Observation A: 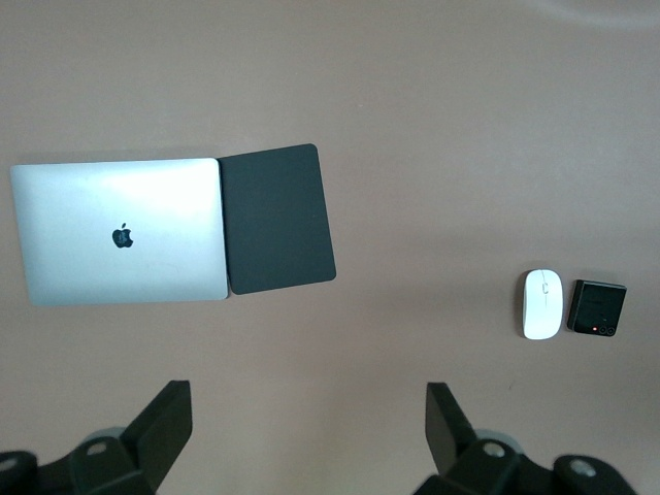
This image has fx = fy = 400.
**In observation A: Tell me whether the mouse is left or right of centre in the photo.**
right

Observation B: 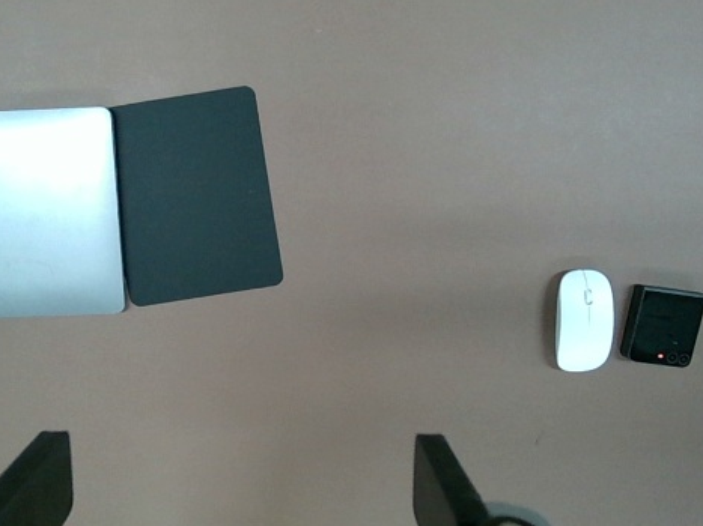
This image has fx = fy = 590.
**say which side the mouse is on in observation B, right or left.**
right

